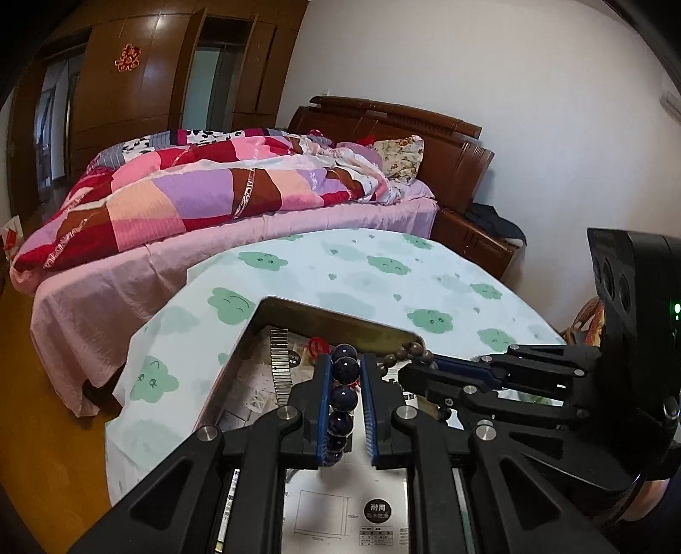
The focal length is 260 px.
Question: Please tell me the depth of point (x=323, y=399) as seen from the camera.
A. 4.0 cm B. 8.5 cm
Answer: B

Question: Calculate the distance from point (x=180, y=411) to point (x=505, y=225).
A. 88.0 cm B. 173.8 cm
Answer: B

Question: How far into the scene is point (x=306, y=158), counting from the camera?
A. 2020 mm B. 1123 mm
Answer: B

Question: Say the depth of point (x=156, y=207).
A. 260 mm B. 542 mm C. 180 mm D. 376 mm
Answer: B

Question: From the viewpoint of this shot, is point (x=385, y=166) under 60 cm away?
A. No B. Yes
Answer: A

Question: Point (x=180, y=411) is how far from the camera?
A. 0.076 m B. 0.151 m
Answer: B

